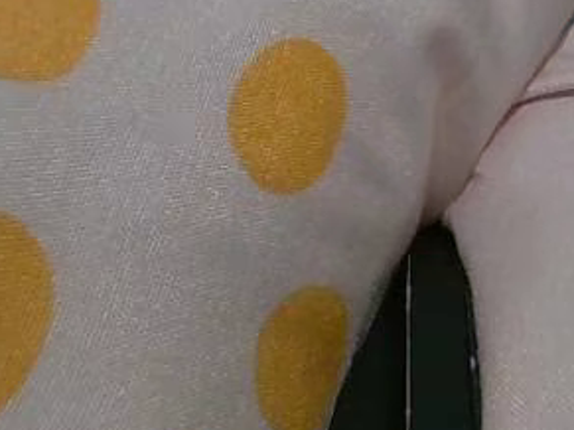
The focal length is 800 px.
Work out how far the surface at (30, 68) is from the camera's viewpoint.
2.8 in

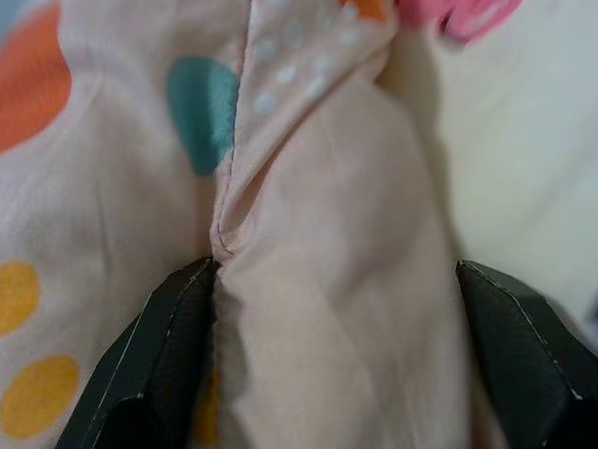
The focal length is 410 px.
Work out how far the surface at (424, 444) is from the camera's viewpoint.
3.1 in

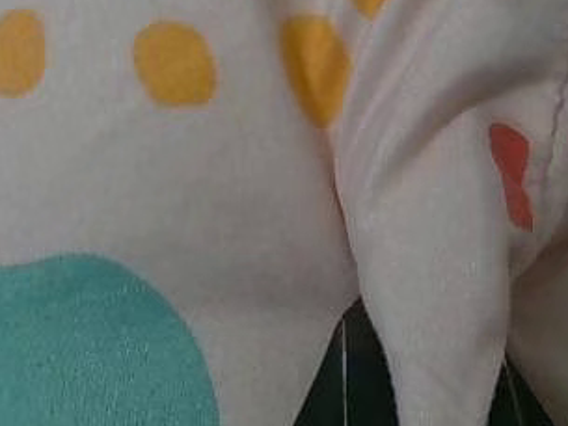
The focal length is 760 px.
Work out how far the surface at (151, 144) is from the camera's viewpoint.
4.5 in

